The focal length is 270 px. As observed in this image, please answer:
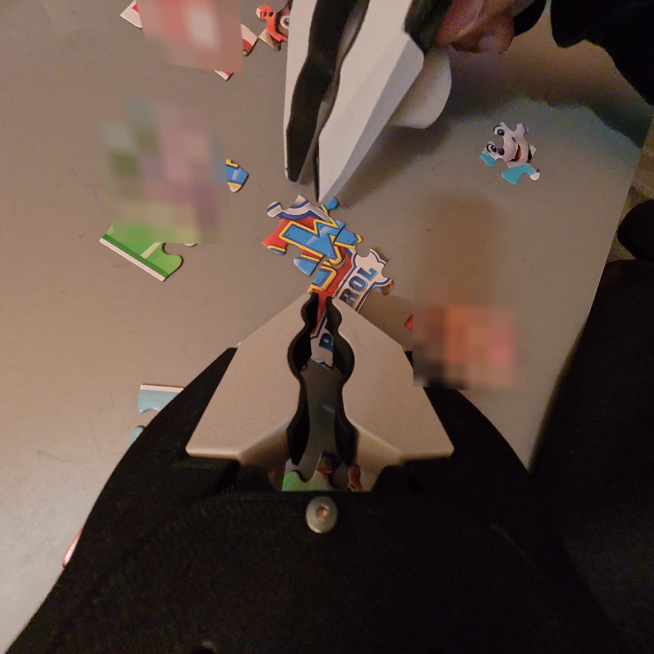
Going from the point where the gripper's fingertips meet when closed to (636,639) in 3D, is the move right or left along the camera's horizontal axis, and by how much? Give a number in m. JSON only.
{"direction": "right", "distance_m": 0.119}

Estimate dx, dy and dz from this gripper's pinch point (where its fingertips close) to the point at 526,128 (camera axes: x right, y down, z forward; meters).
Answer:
(0.148, -0.133, 0.051)

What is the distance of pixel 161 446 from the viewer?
6.6 centimetres

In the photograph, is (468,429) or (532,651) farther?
(468,429)

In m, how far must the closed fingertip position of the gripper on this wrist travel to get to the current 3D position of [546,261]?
0.160

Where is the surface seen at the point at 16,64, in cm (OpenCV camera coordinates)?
(-16.2, -13.7, 14.4)

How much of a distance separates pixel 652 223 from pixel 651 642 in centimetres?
37.5

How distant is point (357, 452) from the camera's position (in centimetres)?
7.2

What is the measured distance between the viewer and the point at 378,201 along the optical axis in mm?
172

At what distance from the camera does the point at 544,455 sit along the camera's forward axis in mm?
161

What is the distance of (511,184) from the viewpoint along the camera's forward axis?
19.4cm

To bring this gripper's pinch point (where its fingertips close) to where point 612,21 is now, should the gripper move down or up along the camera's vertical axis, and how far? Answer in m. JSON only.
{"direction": "up", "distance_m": 0.149}

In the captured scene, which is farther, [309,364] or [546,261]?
[546,261]

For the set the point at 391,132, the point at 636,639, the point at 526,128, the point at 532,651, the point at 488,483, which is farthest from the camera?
the point at 526,128

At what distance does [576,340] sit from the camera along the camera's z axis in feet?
0.606

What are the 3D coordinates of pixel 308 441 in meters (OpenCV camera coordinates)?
(-0.010, 0.060, 0.143)

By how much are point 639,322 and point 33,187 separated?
1.128 feet

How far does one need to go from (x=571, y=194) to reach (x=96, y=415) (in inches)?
12.92

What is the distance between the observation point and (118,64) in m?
0.154

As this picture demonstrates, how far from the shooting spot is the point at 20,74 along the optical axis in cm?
14.3

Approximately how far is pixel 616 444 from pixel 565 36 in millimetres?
225

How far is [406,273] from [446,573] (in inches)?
5.82

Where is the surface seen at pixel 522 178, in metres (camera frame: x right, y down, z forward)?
(0.140, -0.106, 0.197)

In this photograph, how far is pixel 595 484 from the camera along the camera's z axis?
13.5 cm

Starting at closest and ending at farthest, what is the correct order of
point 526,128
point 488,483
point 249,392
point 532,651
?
point 532,651 → point 488,483 → point 249,392 → point 526,128

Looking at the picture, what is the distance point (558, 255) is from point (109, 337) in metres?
0.280

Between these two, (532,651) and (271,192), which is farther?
(271,192)
